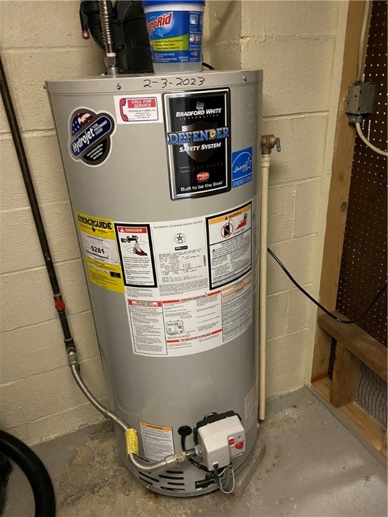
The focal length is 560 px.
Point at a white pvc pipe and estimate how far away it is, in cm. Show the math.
Location: (263, 287)
Edge pixels: (261, 418), (265, 155)
Apparent span = sqrt((265 - 261)^2 + (418 - 155)^2) = 263 px
Real span ≈ 95.1 cm
Distance = focal length * real span / apparent span = 560 * 95.1 / 263 = 202.5 cm
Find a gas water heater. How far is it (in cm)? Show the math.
Location: (172, 258)
Edge pixels: (151, 77), (195, 494)
Apparent span = sqrt((195 - 151)^2 + (494 - 77)^2) = 419 px
Real span ≈ 127.2 cm
Distance = focal length * real span / apparent span = 560 * 127.2 / 419 = 170.0 cm
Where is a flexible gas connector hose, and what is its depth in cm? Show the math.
Location: (125, 427)
Edge pixels: (67, 355), (167, 466)
Apparent span = sqrt((167 - 67)^2 + (466 - 355)^2) = 149 px
Real span ≈ 51.5 cm
Distance = focal length * real span / apparent span = 560 * 51.5 / 149 = 193.6 cm
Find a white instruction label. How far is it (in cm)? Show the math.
Location: (187, 282)
Edge pixels: (145, 355), (249, 201)
Apparent span = sqrt((249 - 145)^2 + (355 - 201)^2) = 186 px
Real span ≈ 57.2 cm
Distance = focal length * real span / apparent span = 560 * 57.2 / 186 = 172.2 cm
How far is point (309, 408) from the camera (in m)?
2.486
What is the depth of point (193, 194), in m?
1.601
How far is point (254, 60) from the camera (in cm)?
187.8
